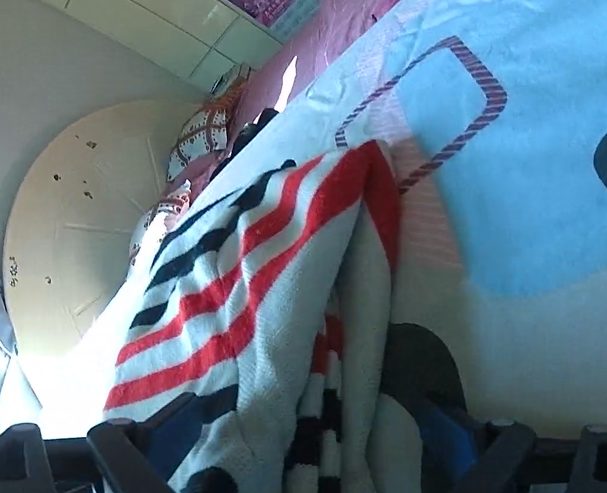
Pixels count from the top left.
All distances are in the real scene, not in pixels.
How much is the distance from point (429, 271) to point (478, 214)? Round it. 3 cm.
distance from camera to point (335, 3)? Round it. 149 cm.
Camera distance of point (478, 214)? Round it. 17 cm.
